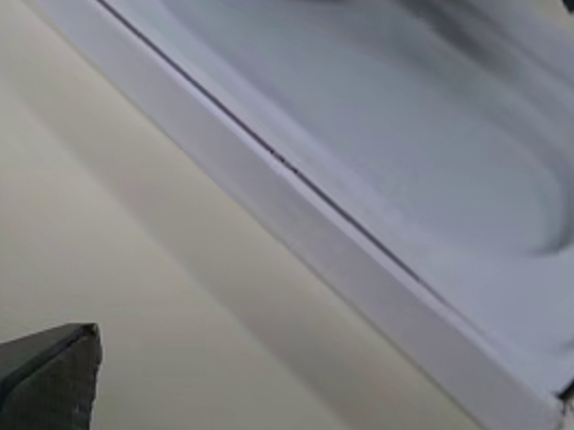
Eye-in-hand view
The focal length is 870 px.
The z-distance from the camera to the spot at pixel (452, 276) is 6.8 inches.
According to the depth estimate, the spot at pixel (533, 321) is 6.7 inches from the camera.
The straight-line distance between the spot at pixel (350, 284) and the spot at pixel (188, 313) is 1.4 inches.
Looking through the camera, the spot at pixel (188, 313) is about 7.4 inches away.
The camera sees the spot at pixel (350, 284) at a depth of 7.3 inches.
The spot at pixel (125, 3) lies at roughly 8.3 inches from the camera.
